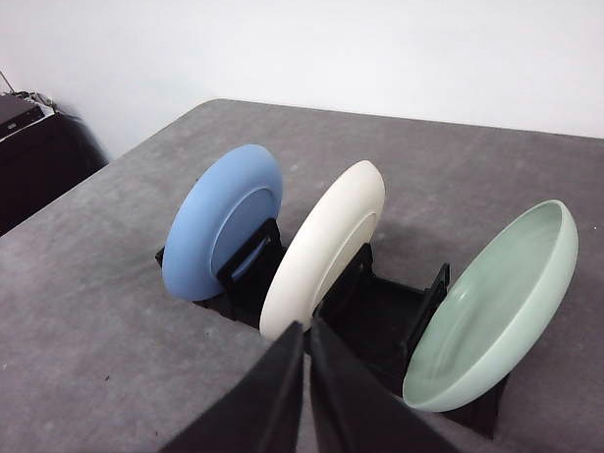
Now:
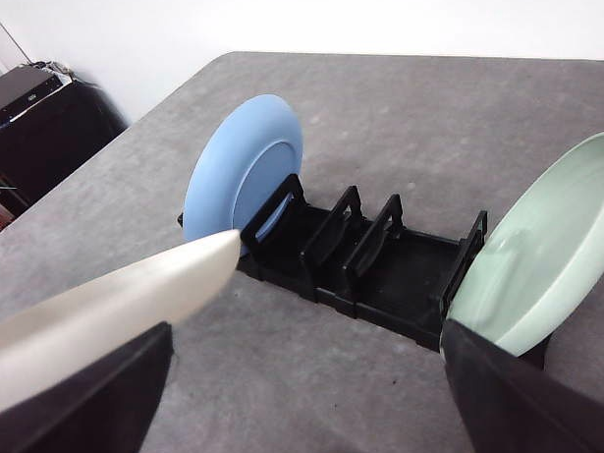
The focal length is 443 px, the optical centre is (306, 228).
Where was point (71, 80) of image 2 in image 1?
[53, 112]
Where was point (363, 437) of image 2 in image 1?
out of view
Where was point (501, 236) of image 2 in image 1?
[462, 288]
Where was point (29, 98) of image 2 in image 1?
[9, 127]
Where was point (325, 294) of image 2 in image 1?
hidden
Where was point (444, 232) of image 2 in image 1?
[410, 281]
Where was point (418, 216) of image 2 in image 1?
[387, 265]
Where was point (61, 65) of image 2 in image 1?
[44, 96]
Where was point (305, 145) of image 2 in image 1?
[284, 192]
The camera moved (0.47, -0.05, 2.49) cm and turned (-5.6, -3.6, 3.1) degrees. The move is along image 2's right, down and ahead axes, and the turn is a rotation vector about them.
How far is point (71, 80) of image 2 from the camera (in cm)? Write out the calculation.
In image 1: (53, 112)
Lens distortion: small
Corrected for the turn = (53, 112) rotated by (5.6, 3.6, -3.1) degrees = (75, 82)
Parallax in x = 75 - 71 = 4 px, too small to triangulate
Depth by eye ≈ 168.8 cm
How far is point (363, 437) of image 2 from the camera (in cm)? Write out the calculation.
In image 1: out of view, so can't triangulate
Depth by eye ≈ 37.3 cm
